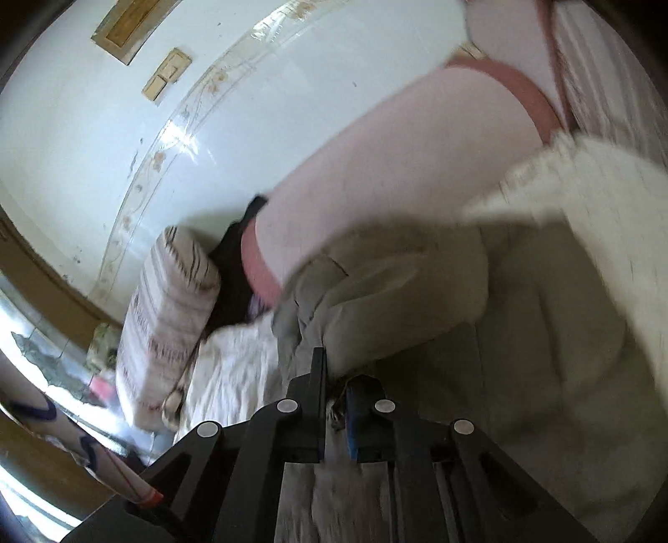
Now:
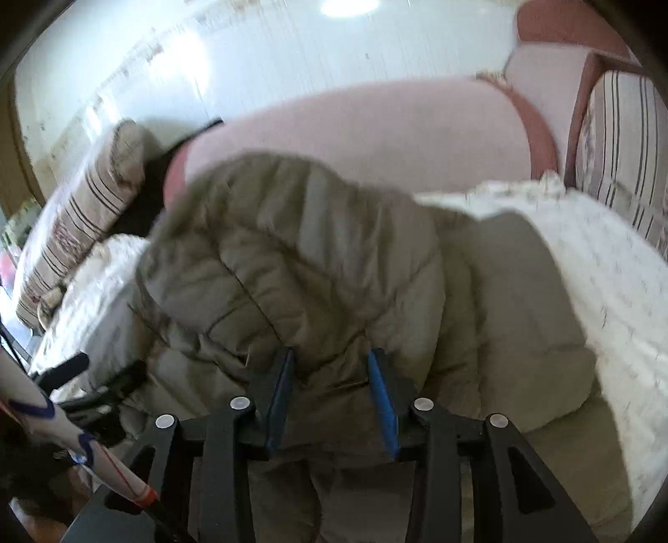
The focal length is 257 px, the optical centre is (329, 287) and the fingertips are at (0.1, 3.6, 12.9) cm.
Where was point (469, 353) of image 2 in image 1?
[543, 355]
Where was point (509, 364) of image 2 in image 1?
[570, 341]
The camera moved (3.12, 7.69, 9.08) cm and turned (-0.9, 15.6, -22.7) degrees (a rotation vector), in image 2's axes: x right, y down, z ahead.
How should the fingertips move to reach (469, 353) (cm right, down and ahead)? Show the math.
Match in image 1: (543, 355)
Lens distortion: too large to triangulate
Depth ≈ 11.8 cm
Right of the camera ≈ 7.3 cm
Down from the camera ≈ 3.5 cm
Offset = (right, down, depth) − fingertips = (7.3, 3.5, 11.8) − (0.1, 3.6, 12.9) = (7.2, -0.1, -1.1) cm
Would the fingertips close on that exact spot? no
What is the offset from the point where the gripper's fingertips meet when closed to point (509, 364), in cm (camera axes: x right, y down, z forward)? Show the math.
Match in image 1: (570, 341)
Lens distortion: too large to triangulate
Depth ≈ 11.4 cm
Right of the camera ≈ 10.1 cm
Down from the camera ≈ 4.3 cm
Offset = (right, down, depth) − fingertips = (10.1, 4.3, 11.4) − (0.1, 3.6, 12.9) = (10.0, 0.7, -1.5) cm
Would the fingertips close on that exact spot? no
